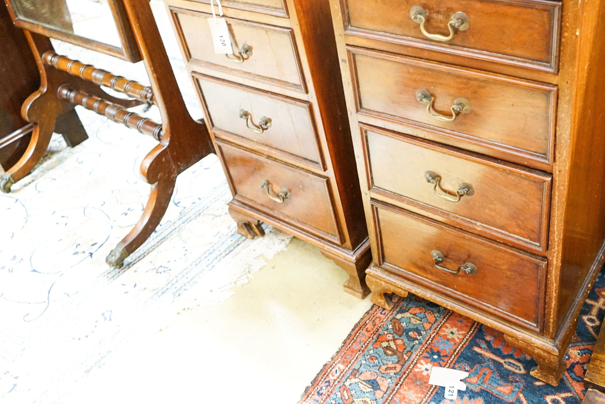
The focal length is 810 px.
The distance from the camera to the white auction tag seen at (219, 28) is 1.56 metres.
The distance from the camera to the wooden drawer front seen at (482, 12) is 1.20 metres.
